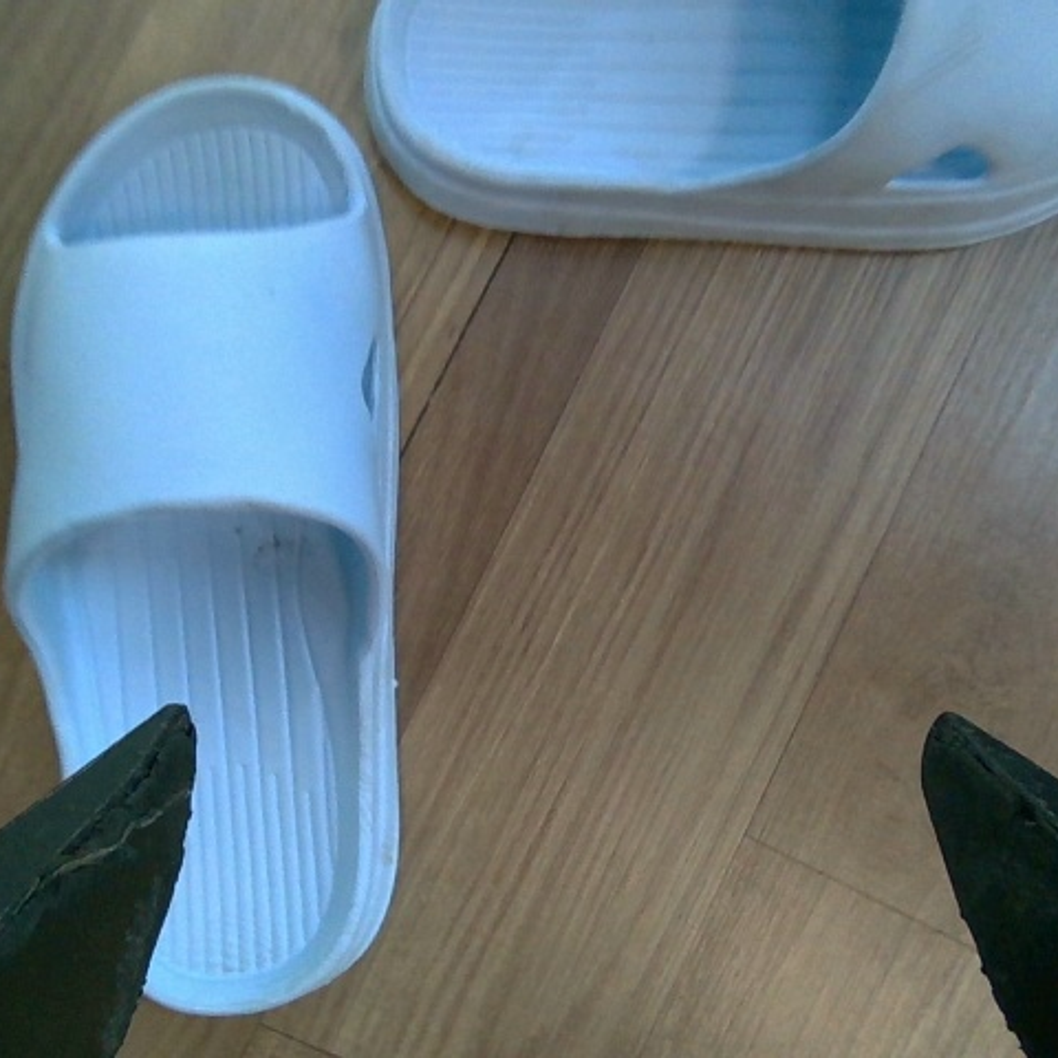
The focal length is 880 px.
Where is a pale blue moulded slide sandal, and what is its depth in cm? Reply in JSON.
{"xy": [206, 391], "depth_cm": 19.8}
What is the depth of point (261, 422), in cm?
19.9
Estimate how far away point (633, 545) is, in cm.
25.5
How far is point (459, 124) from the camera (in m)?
0.24
